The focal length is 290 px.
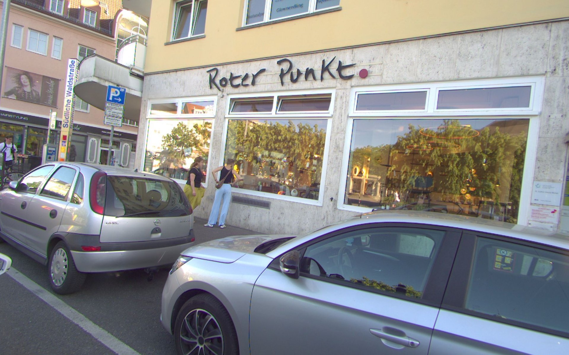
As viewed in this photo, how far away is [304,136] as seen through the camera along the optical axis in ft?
40.0

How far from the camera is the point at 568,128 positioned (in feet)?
14.9

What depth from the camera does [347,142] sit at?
641cm

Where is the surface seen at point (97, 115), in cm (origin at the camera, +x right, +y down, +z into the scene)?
(-1556, -556, 2409)

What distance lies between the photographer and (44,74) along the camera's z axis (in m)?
21.9

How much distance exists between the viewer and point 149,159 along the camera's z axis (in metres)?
10.3

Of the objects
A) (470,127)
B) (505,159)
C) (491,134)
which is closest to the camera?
(470,127)

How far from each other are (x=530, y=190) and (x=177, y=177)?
8.76 meters

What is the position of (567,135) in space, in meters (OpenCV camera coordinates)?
(4.40, -0.75, 4.56)

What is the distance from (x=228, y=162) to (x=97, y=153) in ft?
72.5

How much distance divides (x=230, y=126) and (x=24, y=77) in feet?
73.2

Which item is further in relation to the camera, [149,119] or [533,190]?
[149,119]

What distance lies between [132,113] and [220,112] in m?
7.99

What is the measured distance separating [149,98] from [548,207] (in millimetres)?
10837

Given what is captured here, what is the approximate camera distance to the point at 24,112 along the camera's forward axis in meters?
21.3

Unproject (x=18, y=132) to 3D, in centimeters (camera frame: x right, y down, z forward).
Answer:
(-1968, -379, 2151)

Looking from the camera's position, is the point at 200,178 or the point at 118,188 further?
the point at 200,178

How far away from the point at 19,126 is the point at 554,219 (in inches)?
1161

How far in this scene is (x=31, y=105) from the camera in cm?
2157

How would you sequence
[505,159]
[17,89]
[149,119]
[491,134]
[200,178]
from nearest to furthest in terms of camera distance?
[200,178] < [505,159] < [149,119] < [491,134] < [17,89]

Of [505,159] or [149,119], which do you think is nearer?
[505,159]

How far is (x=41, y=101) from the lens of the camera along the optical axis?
21873 millimetres

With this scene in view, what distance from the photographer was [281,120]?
23.7 ft
